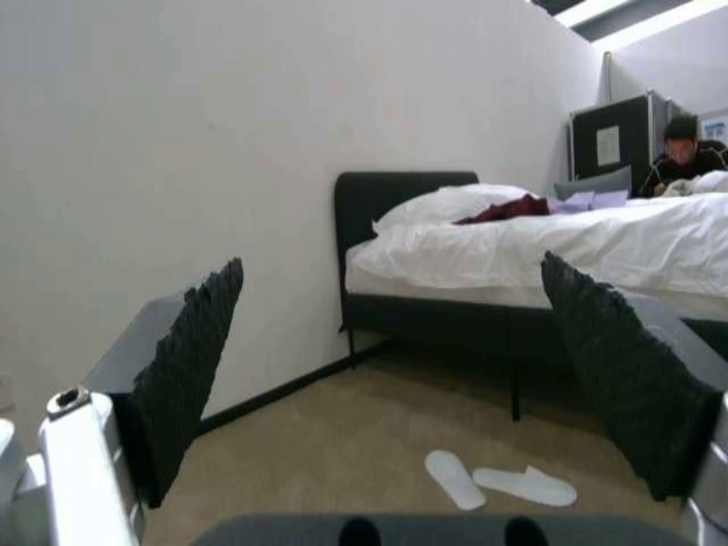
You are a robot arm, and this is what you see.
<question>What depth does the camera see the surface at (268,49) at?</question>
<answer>Somewhere near 5.9 ft.</answer>
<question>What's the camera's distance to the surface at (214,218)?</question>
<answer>5.4 ft.</answer>
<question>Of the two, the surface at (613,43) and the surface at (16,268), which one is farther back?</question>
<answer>The surface at (613,43), I'd say.</answer>
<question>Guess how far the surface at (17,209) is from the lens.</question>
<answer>About 4.0 ft.</answer>
